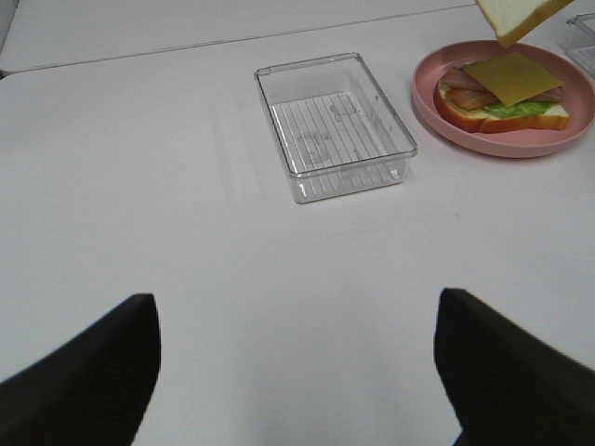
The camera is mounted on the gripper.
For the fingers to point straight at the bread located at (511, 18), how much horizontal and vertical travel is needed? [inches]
right: 8.5in; up: 3.2in
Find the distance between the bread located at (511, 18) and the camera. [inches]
17.7in
